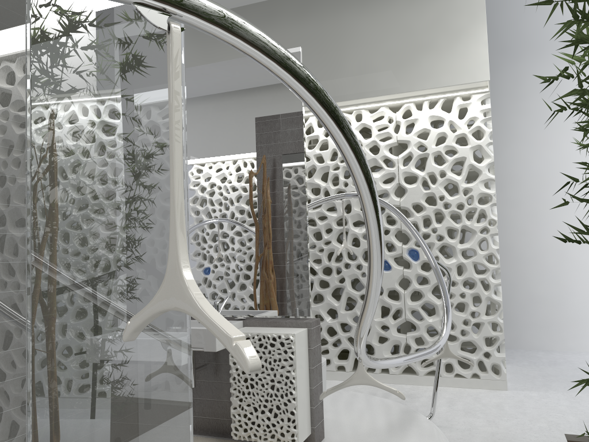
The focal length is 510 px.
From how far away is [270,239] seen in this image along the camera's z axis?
12.4 ft

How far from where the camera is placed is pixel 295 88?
1.12 meters

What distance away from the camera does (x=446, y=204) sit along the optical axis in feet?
21.7

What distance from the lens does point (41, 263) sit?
4.73 ft

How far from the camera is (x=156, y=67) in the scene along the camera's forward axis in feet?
6.57

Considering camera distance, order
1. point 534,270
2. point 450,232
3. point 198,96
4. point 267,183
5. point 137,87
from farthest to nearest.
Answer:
point 534,270 → point 450,232 → point 198,96 → point 267,183 → point 137,87

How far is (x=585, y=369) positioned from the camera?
5.96m

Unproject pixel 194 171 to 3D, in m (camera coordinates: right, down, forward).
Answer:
(-0.79, -0.39, 4.05)

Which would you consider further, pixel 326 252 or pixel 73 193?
pixel 326 252

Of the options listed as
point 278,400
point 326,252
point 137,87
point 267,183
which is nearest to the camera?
point 137,87

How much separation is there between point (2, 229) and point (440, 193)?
4760 millimetres

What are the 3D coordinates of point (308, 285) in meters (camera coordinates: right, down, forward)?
(0.10, 0.46, 3.67)

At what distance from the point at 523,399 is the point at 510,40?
16.9 ft

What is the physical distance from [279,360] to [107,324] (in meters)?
2.08

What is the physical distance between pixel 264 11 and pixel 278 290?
3.71 metres

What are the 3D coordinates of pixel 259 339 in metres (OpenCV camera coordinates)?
(-0.25, 0.85, 3.65)

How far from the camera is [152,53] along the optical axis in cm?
198

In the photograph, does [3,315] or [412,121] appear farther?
[412,121]

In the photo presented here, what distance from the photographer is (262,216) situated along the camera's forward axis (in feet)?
12.5

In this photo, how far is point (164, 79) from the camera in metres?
2.05

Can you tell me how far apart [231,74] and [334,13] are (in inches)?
88.2

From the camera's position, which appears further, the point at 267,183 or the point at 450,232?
the point at 450,232

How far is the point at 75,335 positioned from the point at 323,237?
4571 millimetres
